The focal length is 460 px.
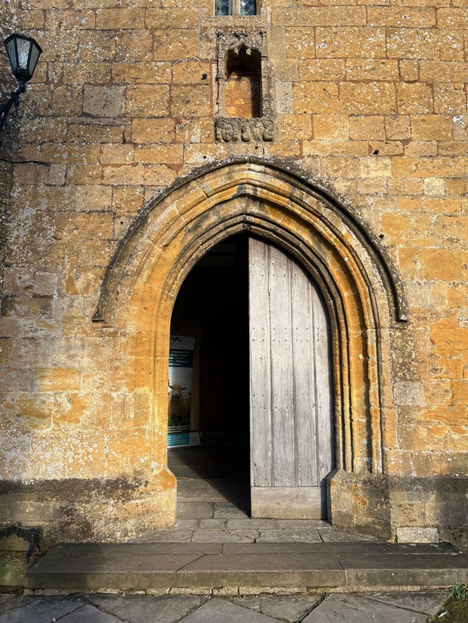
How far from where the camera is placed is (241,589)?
9.41ft

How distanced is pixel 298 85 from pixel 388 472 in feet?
10.9

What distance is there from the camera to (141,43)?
4062 millimetres

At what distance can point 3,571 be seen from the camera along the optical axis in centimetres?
306

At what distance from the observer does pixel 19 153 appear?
3900mm

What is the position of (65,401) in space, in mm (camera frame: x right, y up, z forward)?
(-1325, -707, 3594)

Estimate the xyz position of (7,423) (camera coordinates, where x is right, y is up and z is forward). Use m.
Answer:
(-1.76, -0.87, 3.56)

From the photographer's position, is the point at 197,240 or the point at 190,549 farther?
the point at 197,240

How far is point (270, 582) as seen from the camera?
2.87m

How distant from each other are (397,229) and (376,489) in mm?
2099

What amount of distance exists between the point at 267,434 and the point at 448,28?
3956mm

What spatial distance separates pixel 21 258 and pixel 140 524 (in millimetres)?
2328

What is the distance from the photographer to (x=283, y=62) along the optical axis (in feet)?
13.3

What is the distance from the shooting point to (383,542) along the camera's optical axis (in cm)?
341

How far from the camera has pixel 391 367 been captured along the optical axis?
3.68 m

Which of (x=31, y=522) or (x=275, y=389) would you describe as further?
(x=275, y=389)

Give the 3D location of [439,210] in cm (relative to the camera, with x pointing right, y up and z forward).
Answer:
(173, 85, 384)

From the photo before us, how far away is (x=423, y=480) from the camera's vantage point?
3525 millimetres

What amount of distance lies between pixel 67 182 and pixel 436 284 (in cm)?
319

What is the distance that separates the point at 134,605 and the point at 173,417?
436 cm

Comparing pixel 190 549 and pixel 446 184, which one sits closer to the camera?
pixel 190 549
